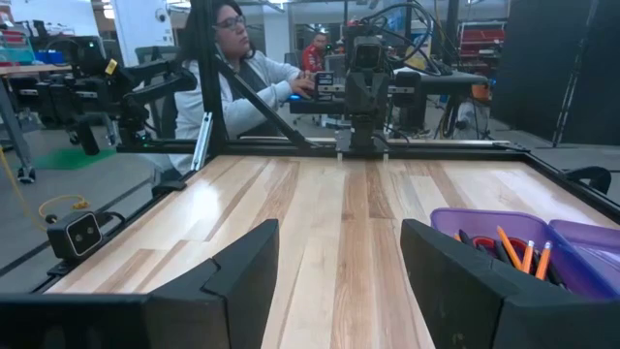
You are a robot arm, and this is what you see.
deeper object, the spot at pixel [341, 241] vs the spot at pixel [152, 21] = spot at pixel [152, 21]
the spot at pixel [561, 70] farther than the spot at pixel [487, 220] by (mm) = 2213
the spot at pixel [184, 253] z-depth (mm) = 403
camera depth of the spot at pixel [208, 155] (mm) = 763
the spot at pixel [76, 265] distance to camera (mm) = 380
